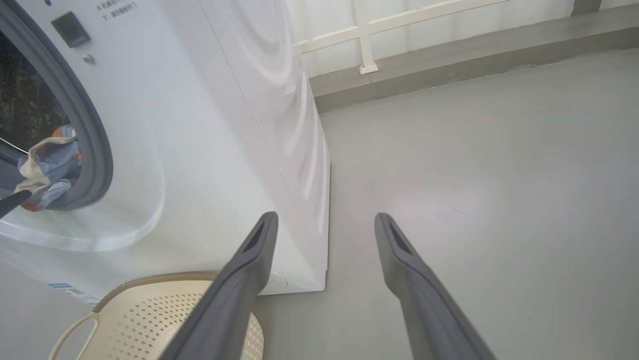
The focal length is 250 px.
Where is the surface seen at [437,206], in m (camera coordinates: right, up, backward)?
(0.258, -0.013, -0.543)

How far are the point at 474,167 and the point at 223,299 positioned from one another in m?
0.670

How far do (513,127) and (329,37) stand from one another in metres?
0.749

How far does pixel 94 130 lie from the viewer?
0.816 feet

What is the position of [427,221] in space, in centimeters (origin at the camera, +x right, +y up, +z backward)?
(22.7, -4.5, -52.2)

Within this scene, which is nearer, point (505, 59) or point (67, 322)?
point (67, 322)

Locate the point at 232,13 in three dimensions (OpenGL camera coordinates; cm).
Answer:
(-9.0, 19.2, -24.7)

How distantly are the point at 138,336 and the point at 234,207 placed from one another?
0.393 meters

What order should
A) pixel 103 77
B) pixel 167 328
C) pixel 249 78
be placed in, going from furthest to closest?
pixel 167 328 → pixel 249 78 → pixel 103 77

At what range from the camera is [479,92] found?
32.52 inches

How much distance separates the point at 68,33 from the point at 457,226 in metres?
0.600

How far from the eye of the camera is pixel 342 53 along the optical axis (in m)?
1.075

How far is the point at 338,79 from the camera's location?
1.080 m

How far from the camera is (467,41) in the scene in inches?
39.44

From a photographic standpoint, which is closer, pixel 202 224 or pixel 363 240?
pixel 202 224

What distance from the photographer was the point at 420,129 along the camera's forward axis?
77.2 centimetres

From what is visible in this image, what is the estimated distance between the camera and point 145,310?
18.36 inches

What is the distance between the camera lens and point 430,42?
1048 millimetres

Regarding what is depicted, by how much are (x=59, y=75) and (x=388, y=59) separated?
114.5 centimetres

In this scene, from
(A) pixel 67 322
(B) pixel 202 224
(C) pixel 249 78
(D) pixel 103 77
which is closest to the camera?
(D) pixel 103 77

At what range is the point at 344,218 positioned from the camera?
59.6cm

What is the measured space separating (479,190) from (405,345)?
37.1 centimetres

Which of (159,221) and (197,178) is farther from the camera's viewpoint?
(159,221)
